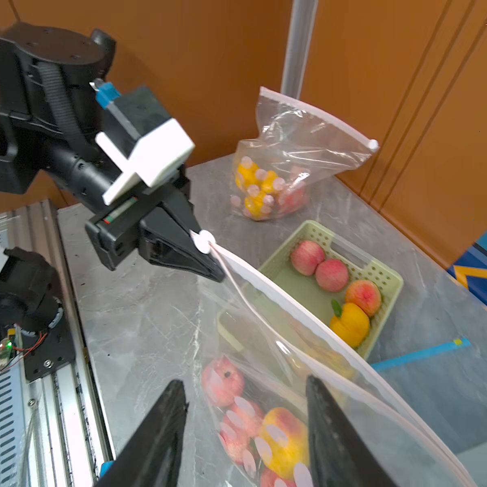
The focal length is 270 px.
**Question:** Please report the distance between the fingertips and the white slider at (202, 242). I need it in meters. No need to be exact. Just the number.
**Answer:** 0.14

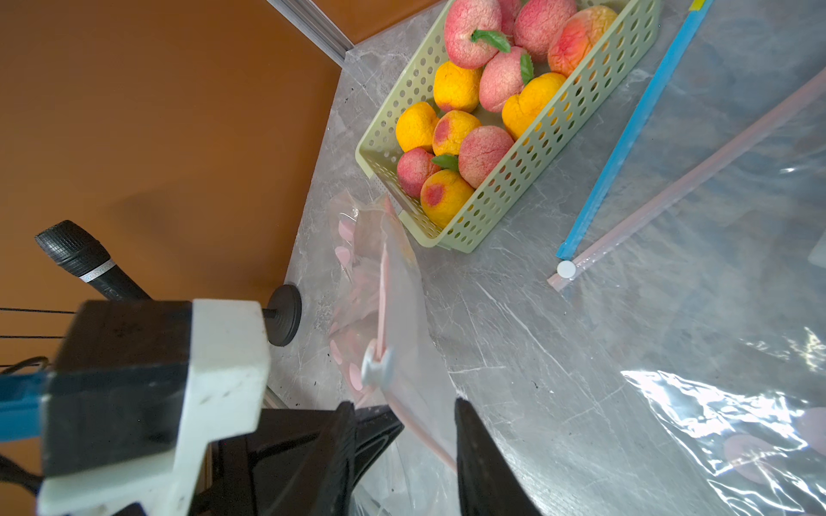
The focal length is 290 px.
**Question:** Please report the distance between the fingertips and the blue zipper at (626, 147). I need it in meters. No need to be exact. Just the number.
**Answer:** 0.31

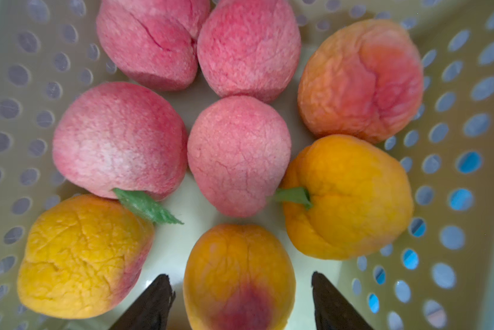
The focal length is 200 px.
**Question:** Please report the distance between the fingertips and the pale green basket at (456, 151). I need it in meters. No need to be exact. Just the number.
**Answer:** 0.11

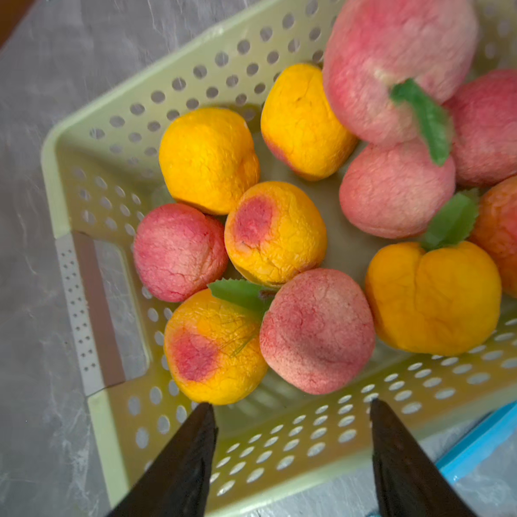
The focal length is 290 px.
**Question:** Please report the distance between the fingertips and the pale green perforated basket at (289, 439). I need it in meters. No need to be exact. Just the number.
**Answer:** 0.07

